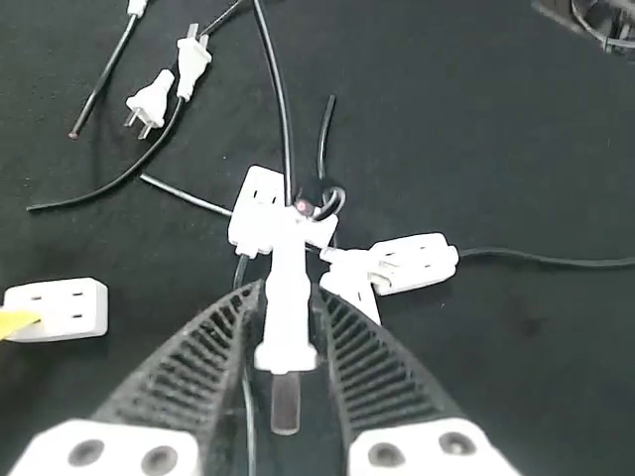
depth diff the white outlet block at 261,208 - the white plug at 285,327 (centimetres): 15.0
depth diff pixel 346,245 - pixel 192,458 (centimetres): 21.8
depth diff pixel 476,125 - pixel 20,277 (centimetres): 6.5
camera-to-pixel 369,182 distance (centimetres): 30.5
